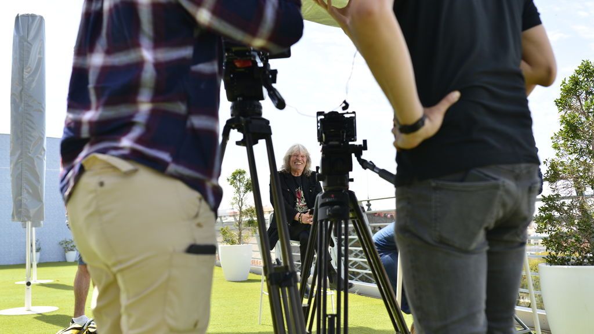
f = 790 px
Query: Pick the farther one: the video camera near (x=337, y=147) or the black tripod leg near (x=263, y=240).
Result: the video camera
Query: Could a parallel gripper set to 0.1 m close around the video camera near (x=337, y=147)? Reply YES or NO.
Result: NO
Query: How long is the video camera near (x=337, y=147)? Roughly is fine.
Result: around 0.3 m
